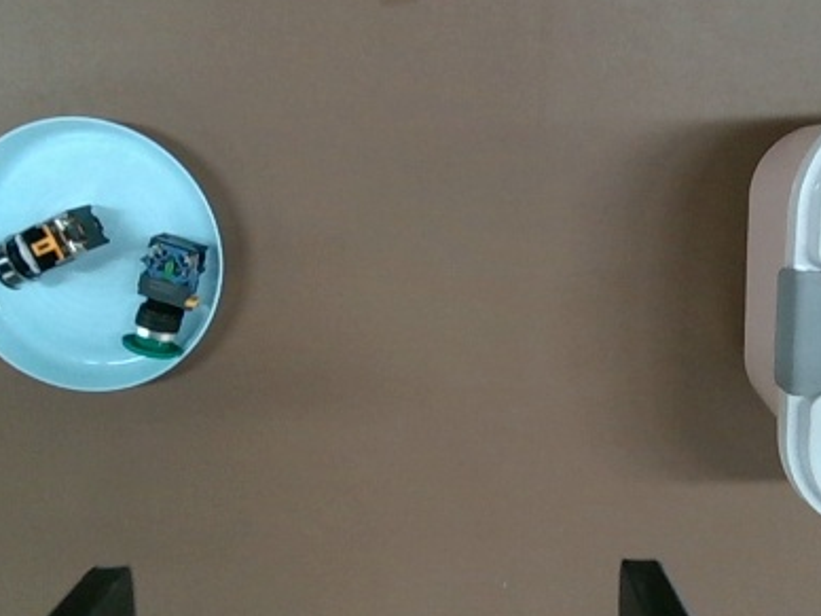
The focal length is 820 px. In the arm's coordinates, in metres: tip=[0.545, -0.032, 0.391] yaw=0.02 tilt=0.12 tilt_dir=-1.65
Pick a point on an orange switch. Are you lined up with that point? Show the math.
Orange switch: pixel (43, 248)
Where the gripper would land: (426, 237)
Offset right in the picture ≈ -0.244 m
Offset up in the picture ≈ 0.003 m
Picture right, in the arm's axes = (cos(yaw), sin(yaw)) = (cos(0.02), sin(0.02)) = (1.000, 0.020)
Picture up, in the arm's axes = (-sin(yaw), cos(yaw)) = (-0.020, 1.000)
Move = offset right · picture right + offset up · picture up = -0.244 · (1.000, 0.020) + 0.003 · (-0.020, 1.000) = (-0.244, -0.002) m
Goal = tip + move = (0.545, -0.032) + (-0.244, -0.002) = (0.301, -0.034) m
Distance to move = √((-0.244)² + (-0.002)²) = 0.244 m
Lined up (within 0.02 m)? 0.244 ≥ 0.02, so no
